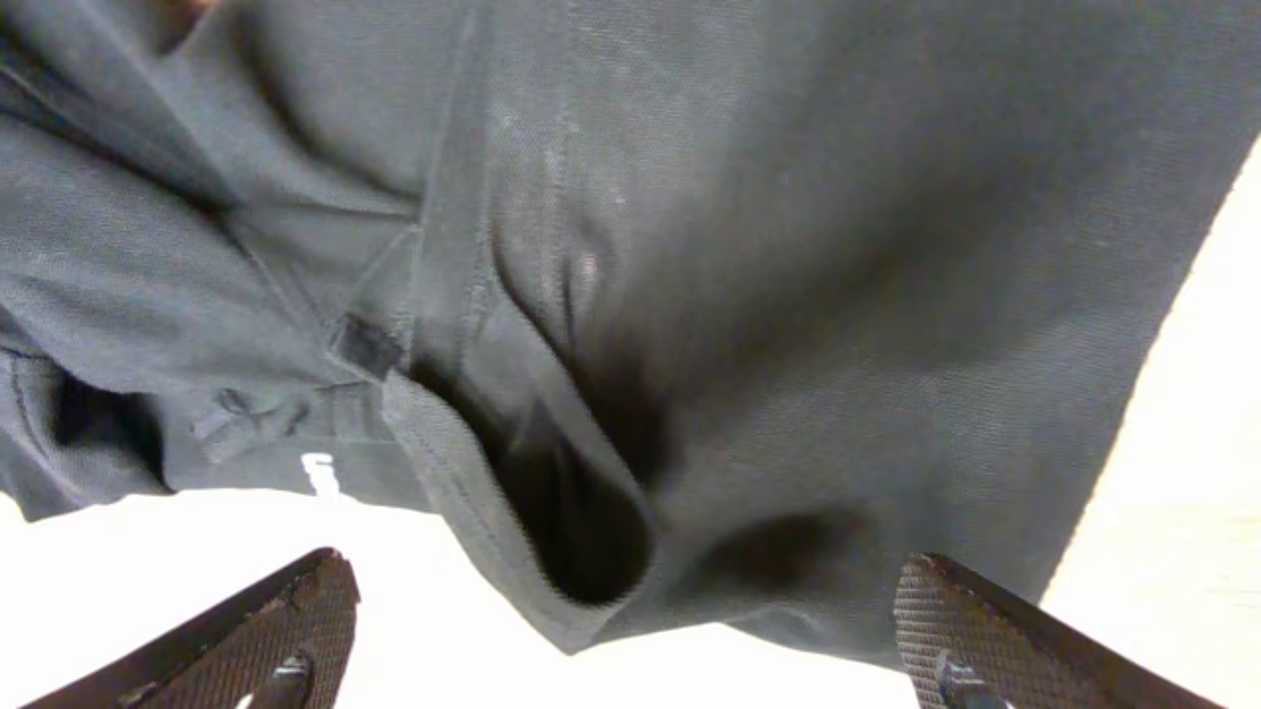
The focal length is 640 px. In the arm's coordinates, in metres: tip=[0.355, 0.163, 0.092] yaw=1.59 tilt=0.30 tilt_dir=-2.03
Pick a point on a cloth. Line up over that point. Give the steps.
Cloth: at (791, 390)
Spot straight below the gripper: (713, 383)
Offset right in the image: about 0.022 m
Offset up in the image: about 0.001 m
Image right, in the arm's axes = (cos(yaw), sin(yaw)) = (cos(1.59), sin(1.59)) = (-0.019, 1.000)
Image up, in the arm's axes = (-sin(yaw), cos(yaw)) = (-1.000, -0.019)
Move = offset right * image right + offset up * image up = 0.022 * (-0.019, 1.000) + 0.001 * (-1.000, -0.019) = (-0.001, 0.022) m
Target = tip + move = (0.355, 0.163) + (-0.001, 0.022) = (0.354, 0.185) m
Length of the move = sqrt((-0.001)^2 + 0.022^2) = 0.022 m
Already lined up (within 0.02 m)? 0.022 >= 0.02, so no
